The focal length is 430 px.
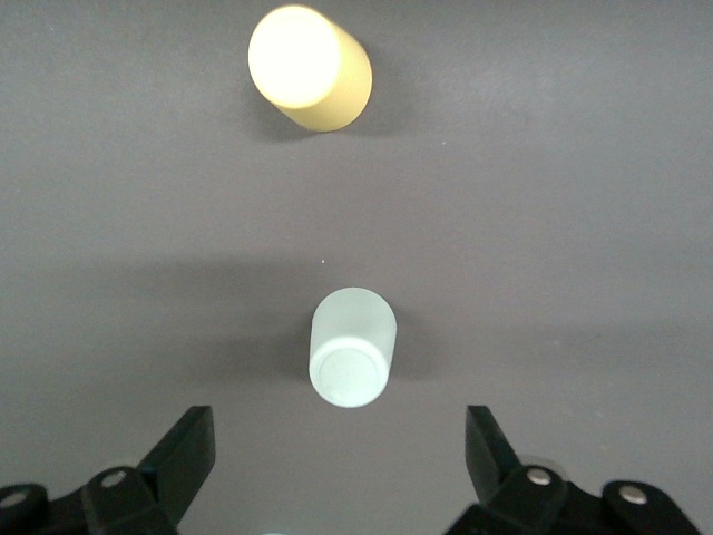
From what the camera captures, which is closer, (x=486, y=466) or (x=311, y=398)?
(x=486, y=466)

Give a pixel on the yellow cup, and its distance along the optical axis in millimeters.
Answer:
[309, 67], 254 millimeters

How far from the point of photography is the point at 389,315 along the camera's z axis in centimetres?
36.9

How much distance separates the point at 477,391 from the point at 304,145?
10.58 inches

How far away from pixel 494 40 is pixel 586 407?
0.332 meters

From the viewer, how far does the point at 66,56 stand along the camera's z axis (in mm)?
336

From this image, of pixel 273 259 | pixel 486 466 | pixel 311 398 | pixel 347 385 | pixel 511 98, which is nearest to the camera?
pixel 486 466

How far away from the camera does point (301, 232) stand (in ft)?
1.204

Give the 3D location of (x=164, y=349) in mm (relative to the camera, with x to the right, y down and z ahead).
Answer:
(-181, 75, 399)

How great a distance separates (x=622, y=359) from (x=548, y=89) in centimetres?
24.6

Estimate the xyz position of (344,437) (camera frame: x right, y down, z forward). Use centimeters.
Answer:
(-1.4, 16.3, 41.8)

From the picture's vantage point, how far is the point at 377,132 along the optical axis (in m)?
0.344

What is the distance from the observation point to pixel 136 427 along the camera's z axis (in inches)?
16.58

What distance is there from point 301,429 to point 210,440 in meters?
0.287

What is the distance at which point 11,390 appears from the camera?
41.4 cm

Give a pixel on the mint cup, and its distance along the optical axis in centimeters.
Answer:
(351, 359), 29.8 centimeters

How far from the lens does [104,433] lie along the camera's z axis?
0.424 meters

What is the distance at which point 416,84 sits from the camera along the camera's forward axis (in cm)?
33.4

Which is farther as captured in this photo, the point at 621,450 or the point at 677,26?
the point at 621,450
